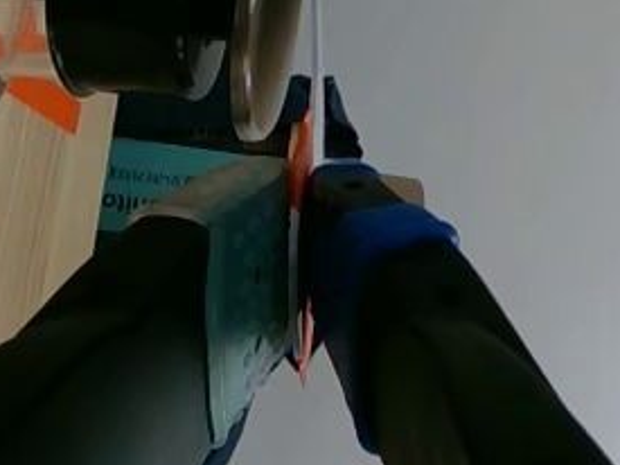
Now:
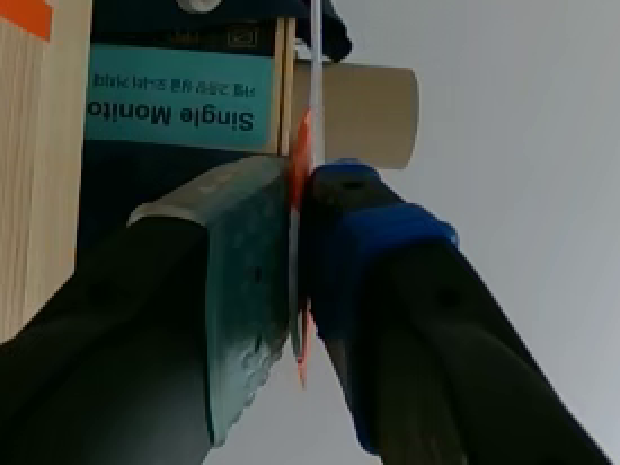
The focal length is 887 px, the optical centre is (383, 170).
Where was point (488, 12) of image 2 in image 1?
[493, 125]
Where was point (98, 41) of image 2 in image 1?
[118, 138]
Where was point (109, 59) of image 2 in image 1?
[127, 153]
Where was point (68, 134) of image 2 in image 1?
[83, 224]
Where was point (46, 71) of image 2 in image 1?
[69, 163]
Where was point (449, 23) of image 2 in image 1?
[455, 134]
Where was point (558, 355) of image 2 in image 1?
out of view
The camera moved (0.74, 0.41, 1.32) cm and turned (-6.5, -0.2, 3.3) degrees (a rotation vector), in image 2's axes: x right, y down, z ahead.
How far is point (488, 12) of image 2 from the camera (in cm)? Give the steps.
In image 1: (493, 125)
Lens distortion: small
With the camera's turn undone = (493, 125) rotated by (6.5, 0.2, -3.3) degrees = (492, 17)
Disparity in y = 17 - 12 = 5 px, too small to triangulate
Depth by eye ≈ 112.4 cm
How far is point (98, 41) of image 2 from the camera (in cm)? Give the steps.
In image 1: (118, 138)
Lens distortion: small
With the camera's turn undone = (118, 138) rotated by (6.5, 0.2, -3.3) degrees = (115, 52)
Disparity in x = 115 - 98 = 17 px
Pixels from centre = 115 - 383 = -268 px
Depth = (focal length · move right - pixels from centre · move ahead) / disparity = (887 · 0.74 - (-268) · 1.32) / 17 = (656.38 - (-353.76)) / 17 = 1010.14 / 17 = 59.4 cm
